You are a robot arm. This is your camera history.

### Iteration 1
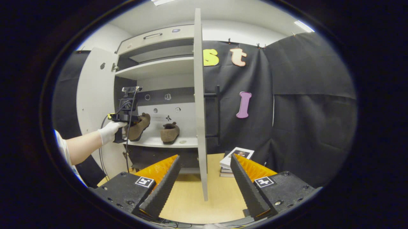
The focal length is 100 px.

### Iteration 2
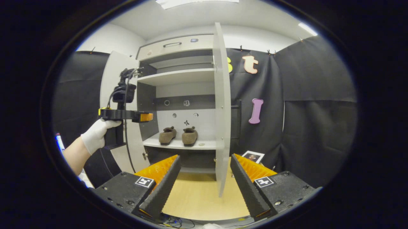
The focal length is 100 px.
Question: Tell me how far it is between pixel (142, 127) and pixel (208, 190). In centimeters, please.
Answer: 62.2cm or so.

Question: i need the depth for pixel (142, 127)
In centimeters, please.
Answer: Its depth is about 57.1cm.

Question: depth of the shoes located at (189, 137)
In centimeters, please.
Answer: The camera is 53.4cm from the shoes located at (189, 137).

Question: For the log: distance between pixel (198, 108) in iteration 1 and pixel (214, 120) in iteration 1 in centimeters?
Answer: Straight line: 84.2cm.

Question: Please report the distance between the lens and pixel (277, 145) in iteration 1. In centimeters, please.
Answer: Estimated at 87.9cm.

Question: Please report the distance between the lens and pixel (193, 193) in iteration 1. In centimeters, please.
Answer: Close to 40.9cm.

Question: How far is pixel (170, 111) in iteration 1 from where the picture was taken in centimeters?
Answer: Somewhere near 72.1cm.

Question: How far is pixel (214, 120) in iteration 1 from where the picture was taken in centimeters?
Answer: It's roughly 101.3cm from the lens.

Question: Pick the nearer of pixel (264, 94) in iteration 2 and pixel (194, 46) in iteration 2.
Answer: It looks like pixel (194, 46) in iteration 2 is nearer.

